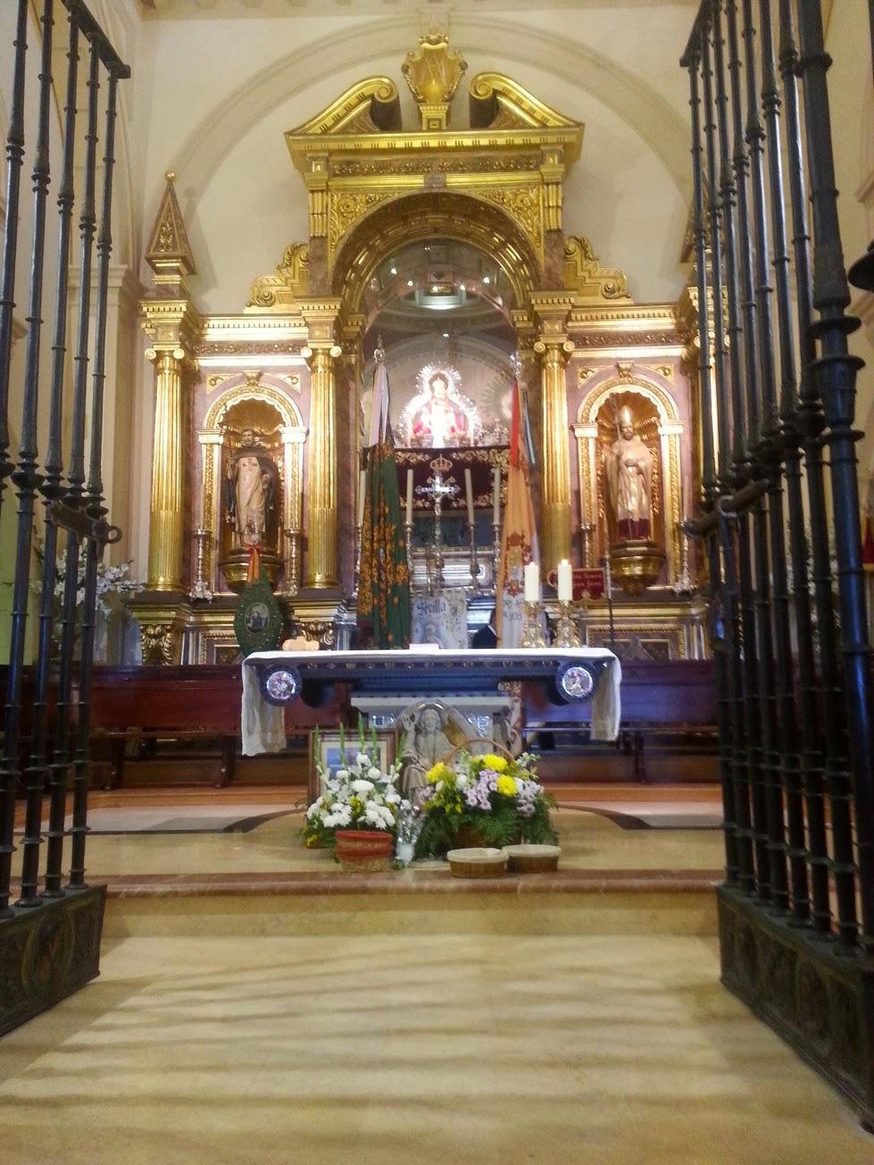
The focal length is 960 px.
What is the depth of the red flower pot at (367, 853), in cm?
406.2
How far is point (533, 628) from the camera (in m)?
5.38
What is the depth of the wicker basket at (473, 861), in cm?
383.4
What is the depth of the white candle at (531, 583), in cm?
532.4
